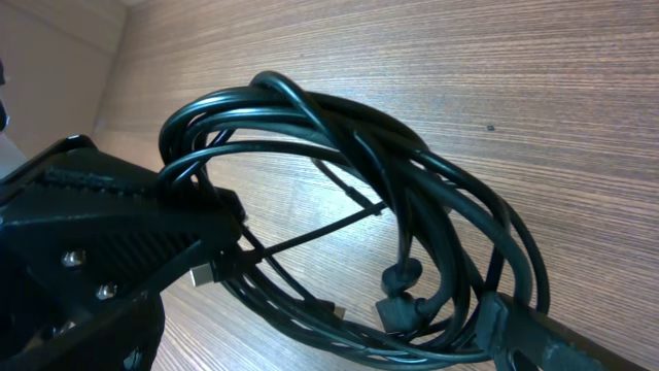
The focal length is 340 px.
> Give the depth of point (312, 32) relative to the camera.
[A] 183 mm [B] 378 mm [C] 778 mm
B
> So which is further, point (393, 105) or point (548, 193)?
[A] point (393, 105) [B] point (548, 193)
A
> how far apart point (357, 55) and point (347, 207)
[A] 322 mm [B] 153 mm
B
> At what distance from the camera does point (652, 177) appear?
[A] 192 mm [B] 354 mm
A
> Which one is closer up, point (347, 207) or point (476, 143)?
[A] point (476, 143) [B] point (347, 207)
A
